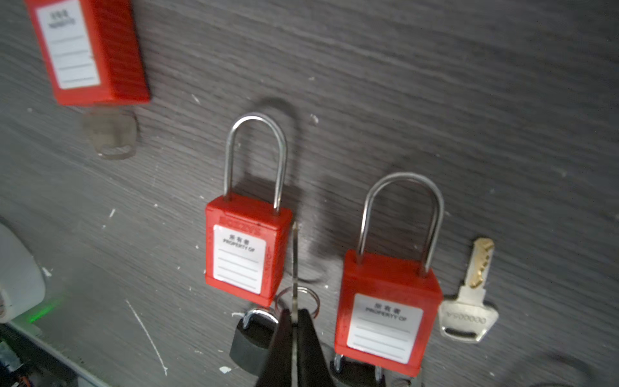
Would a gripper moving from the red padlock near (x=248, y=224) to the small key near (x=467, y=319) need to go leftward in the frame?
no
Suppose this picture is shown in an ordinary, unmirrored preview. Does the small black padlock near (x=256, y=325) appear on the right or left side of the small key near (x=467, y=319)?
left
